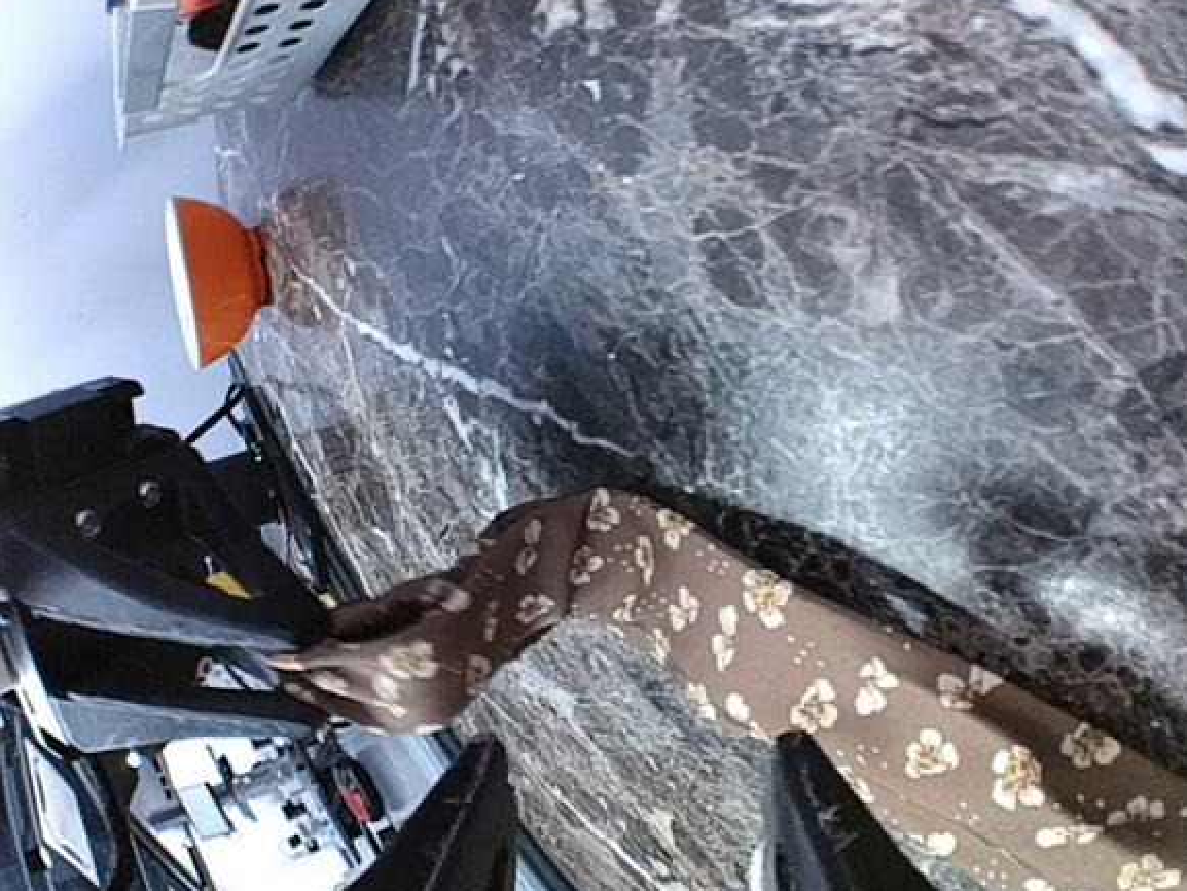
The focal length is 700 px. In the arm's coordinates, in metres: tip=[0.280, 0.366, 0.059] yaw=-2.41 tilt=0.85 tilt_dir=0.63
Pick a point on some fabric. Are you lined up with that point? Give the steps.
Fabric: at (1006, 787)
Going straight down, the gripper lands at: (794, 656)
Error right in the picture ≈ 0.044 m
Error up in the picture ≈ -0.003 m
Picture right, in the arm's axes = (cos(yaw), sin(yaw)) = (cos(-2.41), sin(-2.41)) = (-0.744, -0.668)
Picture up, in the arm's axes = (-sin(yaw), cos(yaw)) = (0.668, -0.744)
Move = error right × picture right + error up × picture up = 0.044 × (-0.744, -0.668) + (-0.003) × (0.668, -0.744) = (-0.035, -0.027) m
New position = tip + move = (0.280, 0.366) + (-0.035, -0.027) = (0.245, 0.339) m
Length of the move = √((-0.035)² + (-0.027)²) = 0.044 m
Lined up (within 0.02 m)? 0.044 ≥ 0.02, so no
